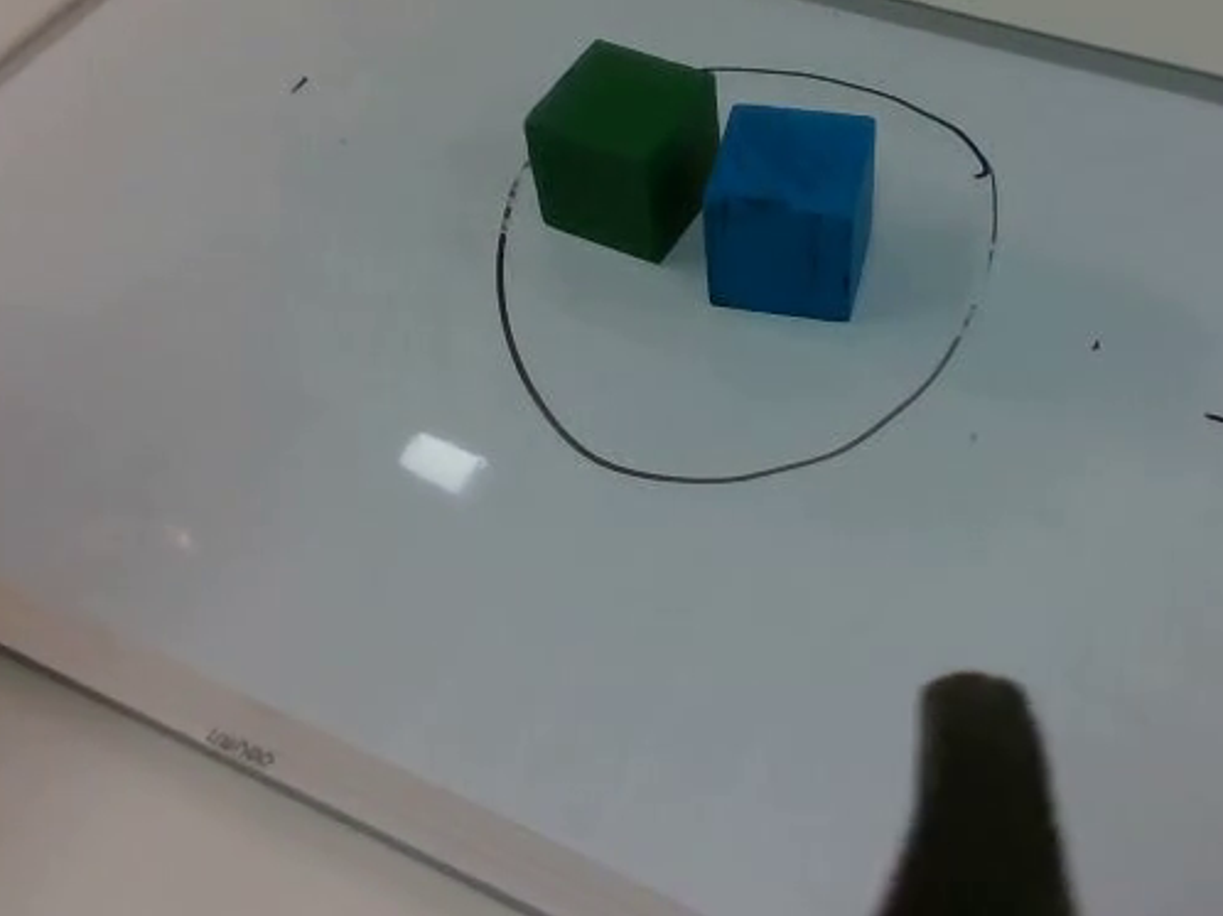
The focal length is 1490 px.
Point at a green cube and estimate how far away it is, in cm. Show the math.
Location: (622, 133)
Edge pixels: (589, 239), (646, 54)
Apparent size = √((646 - 589)² + (239 - 54)²) = 194 px
Real size ≈ 6.6 cm
Distance from the camera = focal length · real size / apparent size = 1490 · 6.6 / 194 = 50.7 cm
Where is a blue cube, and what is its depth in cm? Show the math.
Location: (787, 202)
Edge pixels: (776, 312), (798, 112)
Apparent size = √((798 - 776)² + (312 - 112)²) = 201 px
Real size ≈ 6.6 cm
Distance from the camera = focal length · real size / apparent size = 1490 · 6.6 / 201 = 48.9 cm
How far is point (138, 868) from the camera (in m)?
0.39
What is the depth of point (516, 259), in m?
0.52
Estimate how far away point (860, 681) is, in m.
0.41
